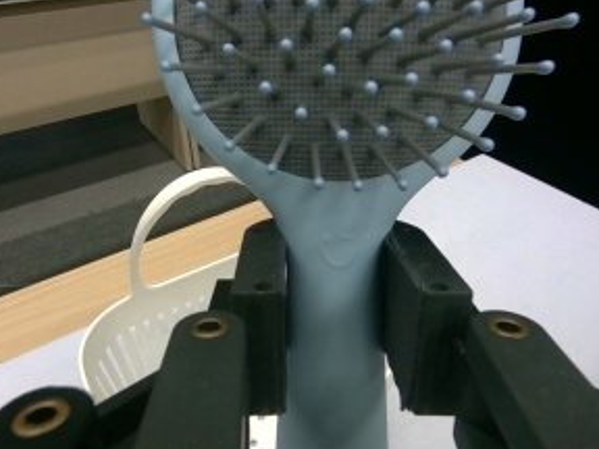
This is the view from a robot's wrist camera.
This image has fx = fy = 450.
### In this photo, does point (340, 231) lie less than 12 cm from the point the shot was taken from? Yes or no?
Yes.

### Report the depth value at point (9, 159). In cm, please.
200 cm.

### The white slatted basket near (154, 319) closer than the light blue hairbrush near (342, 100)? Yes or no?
No.

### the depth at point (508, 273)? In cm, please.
39 cm.

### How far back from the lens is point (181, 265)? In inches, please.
18 in.

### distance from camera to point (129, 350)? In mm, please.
246 mm.

